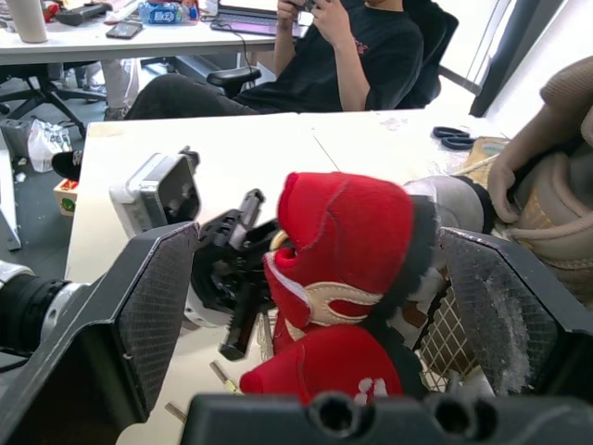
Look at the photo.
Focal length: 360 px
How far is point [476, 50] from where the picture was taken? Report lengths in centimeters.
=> 99.8
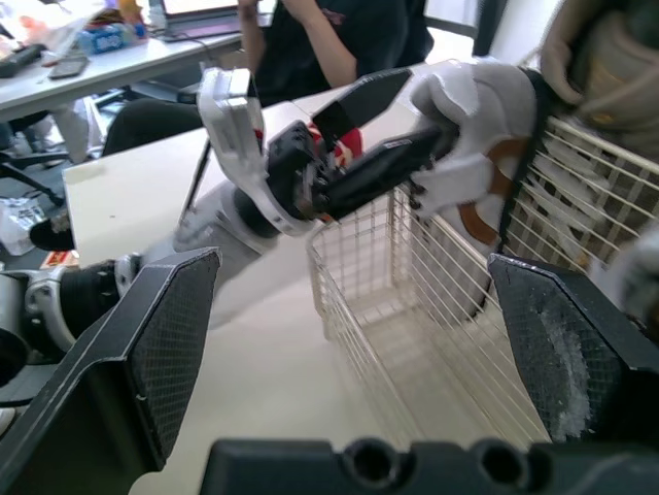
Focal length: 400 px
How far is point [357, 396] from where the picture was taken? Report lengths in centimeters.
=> 29.9
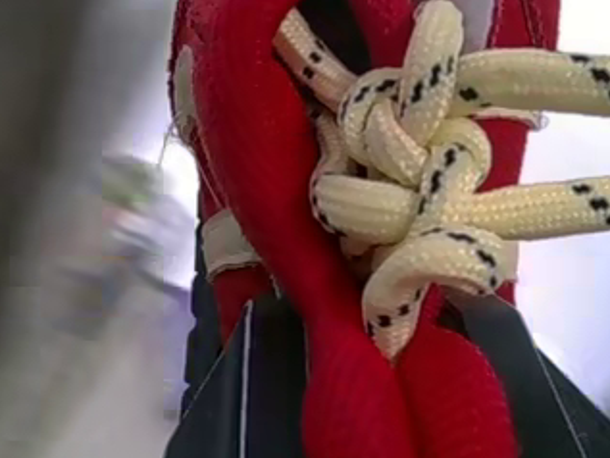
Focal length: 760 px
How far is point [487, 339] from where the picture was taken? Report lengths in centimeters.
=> 7.3
